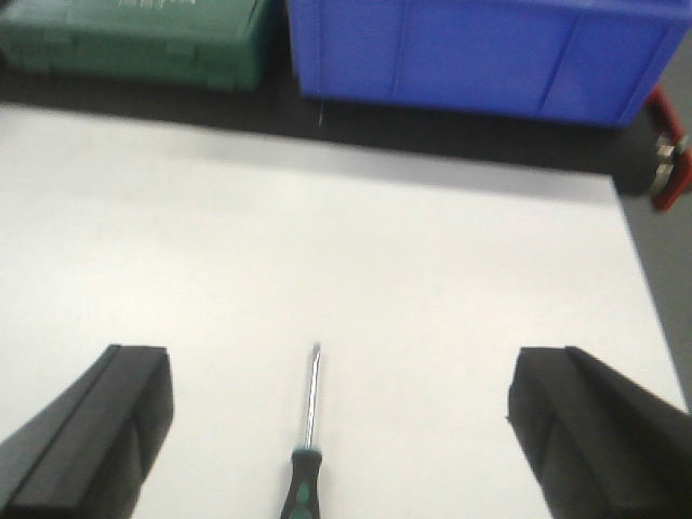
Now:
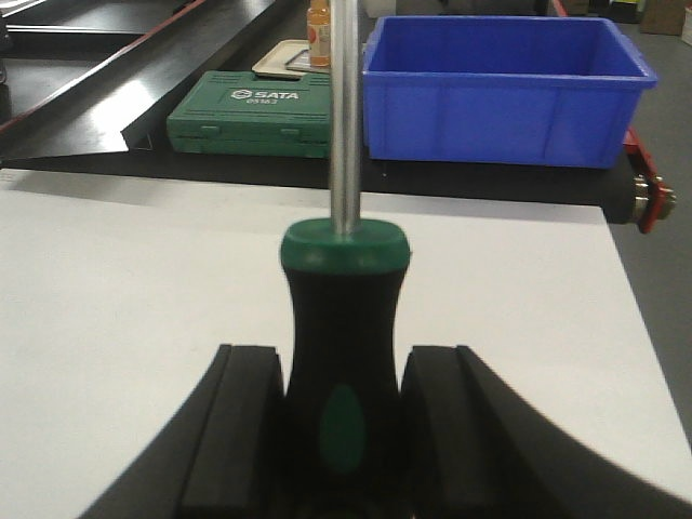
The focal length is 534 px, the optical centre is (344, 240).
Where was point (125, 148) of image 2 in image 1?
out of view
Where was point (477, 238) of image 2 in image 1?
[447, 222]
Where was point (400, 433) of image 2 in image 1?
on the gripper
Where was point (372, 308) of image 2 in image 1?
moved
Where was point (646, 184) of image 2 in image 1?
[672, 147]
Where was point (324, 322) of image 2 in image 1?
moved
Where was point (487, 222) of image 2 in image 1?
[461, 195]
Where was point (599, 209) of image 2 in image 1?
[610, 180]
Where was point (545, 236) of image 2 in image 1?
[539, 222]
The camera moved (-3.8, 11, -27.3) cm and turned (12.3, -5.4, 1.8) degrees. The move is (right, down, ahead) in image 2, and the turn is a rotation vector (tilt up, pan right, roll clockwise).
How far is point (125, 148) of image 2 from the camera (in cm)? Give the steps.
In image 1: out of view, so can't triangulate
Depth ≈ 96.5 cm
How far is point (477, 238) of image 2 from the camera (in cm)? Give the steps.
In image 1: (447, 222)
Lens distortion: small
Corrected for the turn = (447, 222) rotated by (-12.3, 5.4, -1.8) degrees = (504, 335)
Disparity in y = 335 - 238 = 97 px
Pixels from centre = 335 - 240 = 95 px
Depth = (focal length · move down - pixels from centre · move ahead) / disparity = (534 · 11 - 95 · (-27.3)) / 97 = (5874 - (-2593.5)) / 97 = 8467.5 / 97 = 87.3 cm
